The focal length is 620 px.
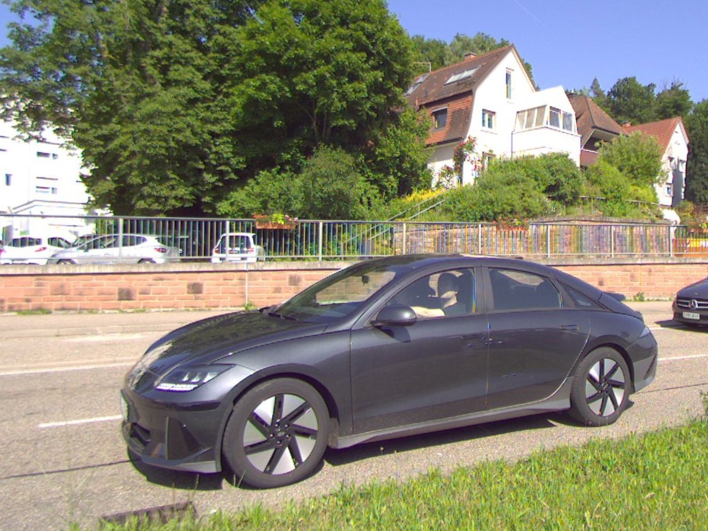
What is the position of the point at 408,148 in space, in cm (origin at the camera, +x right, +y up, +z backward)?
(275, 546, -2988)

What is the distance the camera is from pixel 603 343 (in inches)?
211

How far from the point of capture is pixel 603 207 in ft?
90.7

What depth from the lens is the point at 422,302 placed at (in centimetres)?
508

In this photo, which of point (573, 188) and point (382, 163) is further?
point (382, 163)

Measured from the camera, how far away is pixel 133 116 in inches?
1117

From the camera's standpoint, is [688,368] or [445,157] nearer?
[688,368]

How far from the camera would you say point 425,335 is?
4.56 metres

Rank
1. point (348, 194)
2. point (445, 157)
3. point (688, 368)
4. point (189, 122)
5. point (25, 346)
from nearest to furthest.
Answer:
1. point (688, 368)
2. point (25, 346)
3. point (348, 194)
4. point (189, 122)
5. point (445, 157)

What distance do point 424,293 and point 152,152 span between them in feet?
75.2

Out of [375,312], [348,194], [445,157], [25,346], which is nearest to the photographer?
[375,312]

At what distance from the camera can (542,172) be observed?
2565cm

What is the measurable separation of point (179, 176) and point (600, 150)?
2275 centimetres

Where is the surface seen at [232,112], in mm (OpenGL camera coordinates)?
(-5461, 6760, -29142)

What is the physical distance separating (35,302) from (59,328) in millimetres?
2833

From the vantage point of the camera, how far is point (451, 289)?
5.25 meters

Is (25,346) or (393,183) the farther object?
(393,183)

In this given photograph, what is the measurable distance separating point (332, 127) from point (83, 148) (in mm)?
11196

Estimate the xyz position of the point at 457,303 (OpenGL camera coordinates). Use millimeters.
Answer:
(848, -295, -4958)

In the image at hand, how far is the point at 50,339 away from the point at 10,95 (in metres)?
22.9

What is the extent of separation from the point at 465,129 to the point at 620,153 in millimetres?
8825

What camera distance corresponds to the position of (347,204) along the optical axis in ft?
88.0

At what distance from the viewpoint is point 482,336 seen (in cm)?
462
